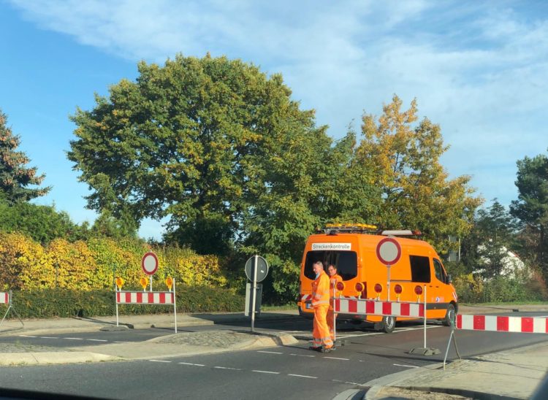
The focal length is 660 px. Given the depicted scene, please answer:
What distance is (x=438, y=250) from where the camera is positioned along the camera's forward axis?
35.5 m

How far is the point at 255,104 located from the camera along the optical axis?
126ft

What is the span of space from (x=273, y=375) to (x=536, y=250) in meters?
58.9

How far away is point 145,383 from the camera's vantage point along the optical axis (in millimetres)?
9172

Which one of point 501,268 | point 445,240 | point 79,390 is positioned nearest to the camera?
point 79,390

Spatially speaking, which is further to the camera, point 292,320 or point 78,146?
point 78,146

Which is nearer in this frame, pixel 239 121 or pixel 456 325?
pixel 456 325

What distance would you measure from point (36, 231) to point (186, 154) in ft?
30.7

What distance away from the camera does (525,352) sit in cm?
1383

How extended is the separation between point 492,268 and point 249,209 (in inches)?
1036

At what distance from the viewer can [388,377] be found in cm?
1055

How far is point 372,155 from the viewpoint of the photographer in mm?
35500

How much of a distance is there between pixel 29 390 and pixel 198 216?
29500mm

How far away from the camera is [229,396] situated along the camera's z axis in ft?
27.6

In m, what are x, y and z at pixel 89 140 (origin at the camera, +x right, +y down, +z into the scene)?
(-10.51, -3.39, 37.53)

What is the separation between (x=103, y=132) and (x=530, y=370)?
31.3 meters

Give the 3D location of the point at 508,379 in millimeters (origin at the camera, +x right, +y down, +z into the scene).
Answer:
(3476, 2662, 9773)

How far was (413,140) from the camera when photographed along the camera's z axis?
3553 cm

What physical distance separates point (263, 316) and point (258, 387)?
15.4 metres

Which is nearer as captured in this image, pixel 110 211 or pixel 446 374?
pixel 446 374

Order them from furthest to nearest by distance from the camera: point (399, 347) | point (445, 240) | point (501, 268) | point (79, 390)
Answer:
point (501, 268), point (445, 240), point (399, 347), point (79, 390)

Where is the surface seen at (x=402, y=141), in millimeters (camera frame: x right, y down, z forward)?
(6885, -3140, 35156)

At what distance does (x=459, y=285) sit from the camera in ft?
134
